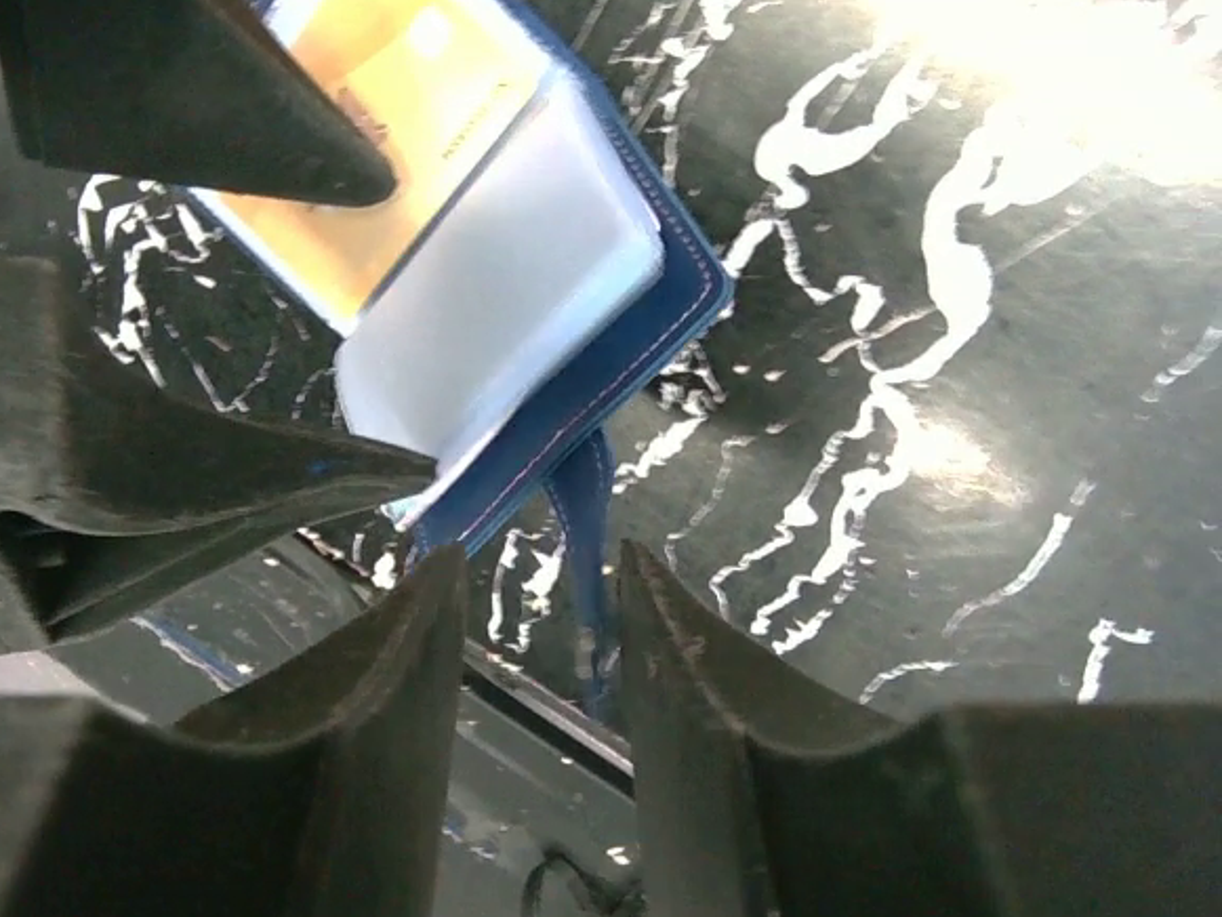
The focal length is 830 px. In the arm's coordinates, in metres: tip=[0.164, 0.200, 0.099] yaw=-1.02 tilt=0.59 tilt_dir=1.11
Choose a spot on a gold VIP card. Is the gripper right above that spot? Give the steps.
Gold VIP card: pixel (396, 34)
Where the gripper would land: (650, 415)
Error right in the picture ≈ -0.060 m
Error up in the picture ≈ 0.095 m
Picture right, in the arm's axes = (cos(yaw), sin(yaw)) = (cos(-1.02), sin(-1.02)) = (0.523, -0.852)
Picture up, in the arm's axes = (-sin(yaw), cos(yaw)) = (0.852, 0.523)
Move = error right × picture right + error up × picture up = -0.060 × (0.523, -0.852) + 0.095 × (0.852, 0.523) = (0.050, 0.101) m
Target = tip + move = (0.164, 0.200) + (0.050, 0.101) = (0.214, 0.301) m
Distance to move = √(0.050² + 0.101²) = 0.113 m
Lined up (within 0.02 m)? 0.113 ≥ 0.02, so no
